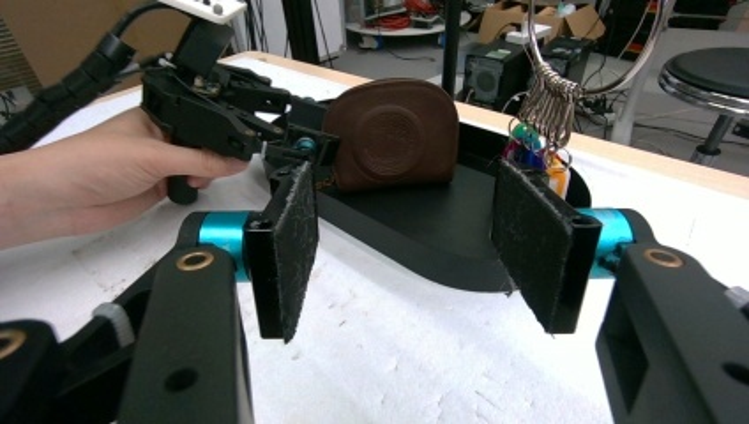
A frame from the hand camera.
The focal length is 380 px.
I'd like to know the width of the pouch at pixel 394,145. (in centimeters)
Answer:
9.2 cm
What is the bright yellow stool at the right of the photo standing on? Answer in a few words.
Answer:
The stool's seat is black; it's on the floor.
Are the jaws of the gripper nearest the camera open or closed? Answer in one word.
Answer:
Open
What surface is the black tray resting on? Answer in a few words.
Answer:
A white-covered table
